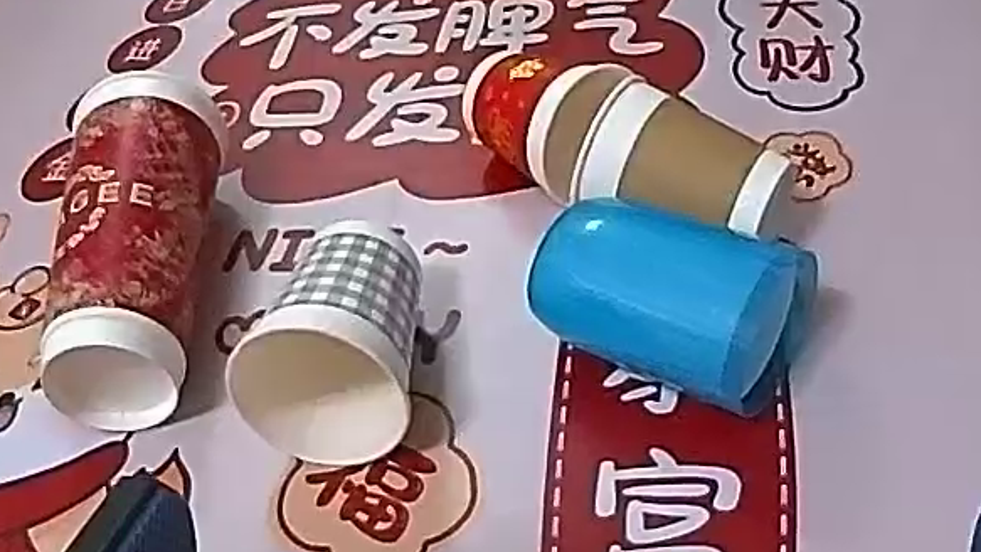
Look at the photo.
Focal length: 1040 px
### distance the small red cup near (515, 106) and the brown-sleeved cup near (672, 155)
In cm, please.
My estimate is 8.8 centimetres.

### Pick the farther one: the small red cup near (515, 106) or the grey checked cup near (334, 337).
My answer is the small red cup.

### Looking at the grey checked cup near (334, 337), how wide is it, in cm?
Somewhere near 6.7 centimetres.

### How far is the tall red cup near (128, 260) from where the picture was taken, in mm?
The tall red cup near (128, 260) sits about 410 millimetres away.

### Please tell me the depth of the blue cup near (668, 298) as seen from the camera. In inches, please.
The camera is 15.2 inches from the blue cup near (668, 298).

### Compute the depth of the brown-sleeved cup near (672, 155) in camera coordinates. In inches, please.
Roughly 17.5 inches from the viewpoint.

